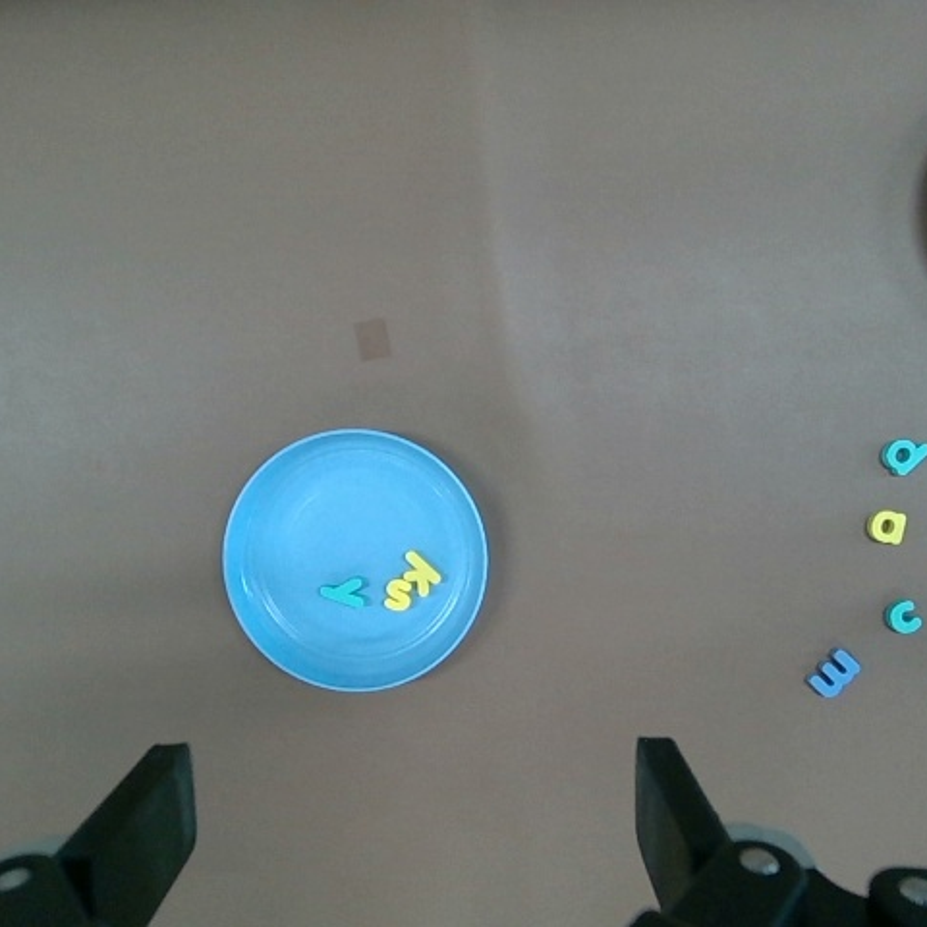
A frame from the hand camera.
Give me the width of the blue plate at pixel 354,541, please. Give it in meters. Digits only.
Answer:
0.197
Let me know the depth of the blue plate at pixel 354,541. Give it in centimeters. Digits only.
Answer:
57.7
